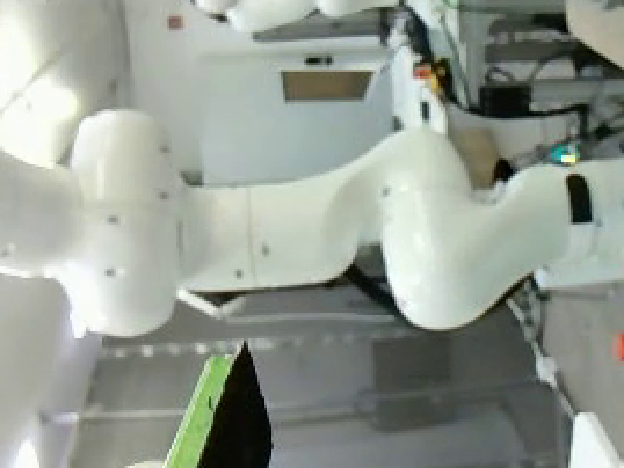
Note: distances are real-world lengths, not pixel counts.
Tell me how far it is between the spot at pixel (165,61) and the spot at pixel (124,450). Roughly 290 cm.
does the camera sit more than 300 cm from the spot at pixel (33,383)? Yes.
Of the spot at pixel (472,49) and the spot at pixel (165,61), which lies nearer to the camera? The spot at pixel (472,49) is closest.
